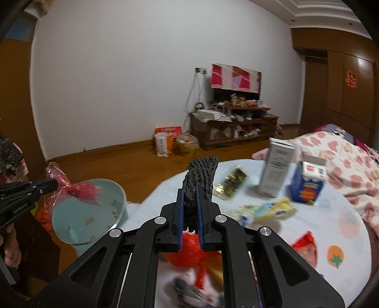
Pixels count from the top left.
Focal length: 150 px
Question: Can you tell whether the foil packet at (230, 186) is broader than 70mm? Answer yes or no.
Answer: No

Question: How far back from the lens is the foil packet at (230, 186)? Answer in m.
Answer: I'd say 0.315m.

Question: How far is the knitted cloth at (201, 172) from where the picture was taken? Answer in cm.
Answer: Looks like 14.1cm.

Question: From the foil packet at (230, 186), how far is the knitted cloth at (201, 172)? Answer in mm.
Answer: Estimated: 201mm.

